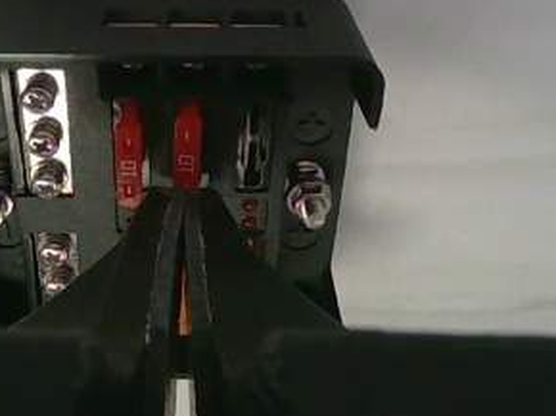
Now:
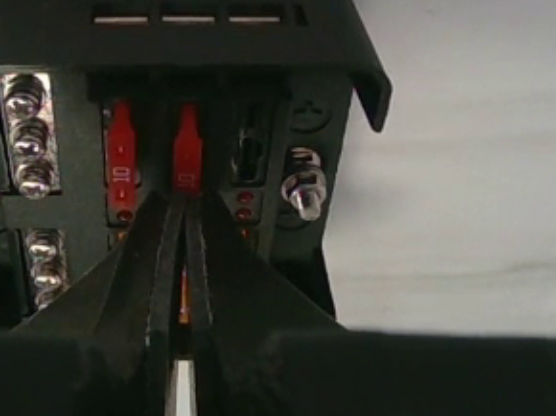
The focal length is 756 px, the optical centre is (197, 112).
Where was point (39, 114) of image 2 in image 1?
[53, 111]
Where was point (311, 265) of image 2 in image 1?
[320, 286]
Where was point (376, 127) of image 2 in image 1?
[373, 123]
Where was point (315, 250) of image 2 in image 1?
[324, 271]
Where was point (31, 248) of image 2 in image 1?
[43, 252]
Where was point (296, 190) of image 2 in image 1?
[301, 200]
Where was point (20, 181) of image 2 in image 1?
[33, 180]
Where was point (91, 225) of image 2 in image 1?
[101, 230]
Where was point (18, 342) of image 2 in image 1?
on the gripper
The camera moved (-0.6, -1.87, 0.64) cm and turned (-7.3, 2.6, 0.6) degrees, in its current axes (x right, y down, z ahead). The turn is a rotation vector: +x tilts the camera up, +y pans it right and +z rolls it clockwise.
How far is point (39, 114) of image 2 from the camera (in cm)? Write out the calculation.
Match in image 1: (53, 111)
Lens distortion: small
With the camera's turn undone = (53, 111) rotated by (7.3, -2.6, -0.6) degrees = (15, 15)
Disparity in y = 15 − 114 = -99 px
Pixels from centre = 15 − 112 = -97 px
Depth = (focal length × move down − pixels from centre × move ahead) ÷ disparity = (756 × (-1.87) − (-97) × 0.64) ÷ (-99) = (-1413.72 − (-62.08)) ÷ (-99) = -1351.64 ÷ (-99) = 13.7 cm
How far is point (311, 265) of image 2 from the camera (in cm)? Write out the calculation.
Match in image 1: (320, 286)
Lens distortion: small
With the camera's turn undone = (320, 286) rotated by (7.3, -2.6, -0.6) degrees = (284, 185)
Disparity in y = 185 − 265 = -80 px
Pixels from centre = 185 − 112 = 73 px
Depth = (focal length × move down − pixels from centre × move ahead) ÷ disparity = (756 × (-1.87) − 73 × 0.64) ÷ (-80) = (-1413.72 − 46.72) ÷ (-80) = -1460.44 ÷ (-80) = 18.3 cm
